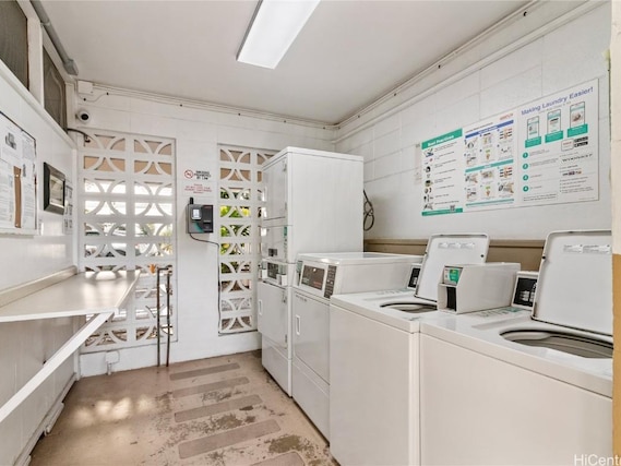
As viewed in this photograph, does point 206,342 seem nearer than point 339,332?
No

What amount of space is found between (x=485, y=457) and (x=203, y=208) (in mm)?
2921

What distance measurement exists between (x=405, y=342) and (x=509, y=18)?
2.17 metres

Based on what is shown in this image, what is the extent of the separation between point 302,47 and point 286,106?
3.76ft

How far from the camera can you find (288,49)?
2.45m

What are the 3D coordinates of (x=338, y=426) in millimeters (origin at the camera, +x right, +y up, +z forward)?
(165, -1123, 1843)

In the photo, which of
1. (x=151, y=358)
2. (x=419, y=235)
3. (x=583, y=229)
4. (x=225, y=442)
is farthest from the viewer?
(x=151, y=358)

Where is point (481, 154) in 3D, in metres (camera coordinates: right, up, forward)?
(1.21, 0.56, 2.23)

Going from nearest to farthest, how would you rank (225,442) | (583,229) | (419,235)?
(583,229) < (225,442) < (419,235)

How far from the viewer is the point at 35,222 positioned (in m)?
1.92

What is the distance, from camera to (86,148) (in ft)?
10.1

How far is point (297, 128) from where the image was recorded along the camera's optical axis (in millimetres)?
3926

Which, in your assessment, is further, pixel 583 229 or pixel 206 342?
pixel 206 342

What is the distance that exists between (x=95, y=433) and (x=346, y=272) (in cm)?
203

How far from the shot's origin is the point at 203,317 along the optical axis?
11.3ft

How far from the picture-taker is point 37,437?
6.54 feet

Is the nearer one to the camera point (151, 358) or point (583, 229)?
point (583, 229)

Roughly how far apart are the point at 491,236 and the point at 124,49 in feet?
10.1

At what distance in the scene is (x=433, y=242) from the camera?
7.46ft

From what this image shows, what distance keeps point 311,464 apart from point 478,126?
2.47 metres

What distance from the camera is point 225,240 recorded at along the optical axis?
3559mm

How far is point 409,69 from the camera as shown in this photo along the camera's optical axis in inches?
107

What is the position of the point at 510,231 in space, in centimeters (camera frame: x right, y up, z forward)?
(130, 1, 204)
